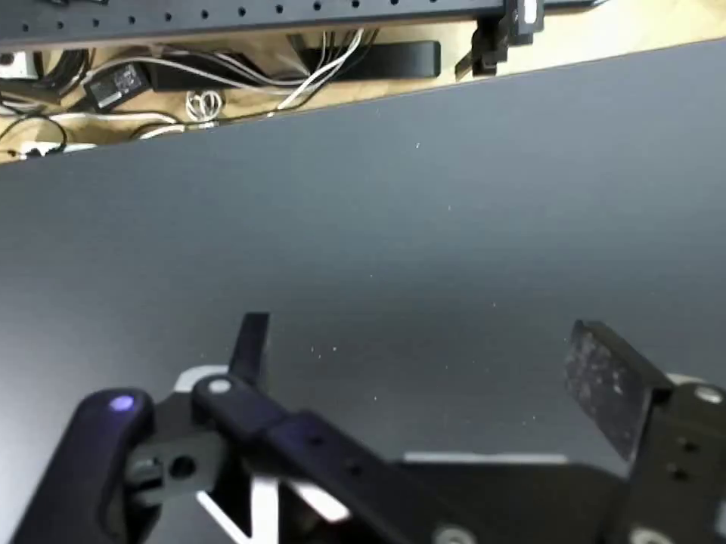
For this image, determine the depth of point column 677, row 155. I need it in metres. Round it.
0.46 m
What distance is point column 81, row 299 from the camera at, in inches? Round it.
19 in
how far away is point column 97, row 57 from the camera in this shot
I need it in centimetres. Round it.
114 cm
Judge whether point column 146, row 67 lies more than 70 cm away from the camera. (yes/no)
yes
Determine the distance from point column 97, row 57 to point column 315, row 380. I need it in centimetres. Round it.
99 cm
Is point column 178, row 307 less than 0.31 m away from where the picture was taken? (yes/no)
no
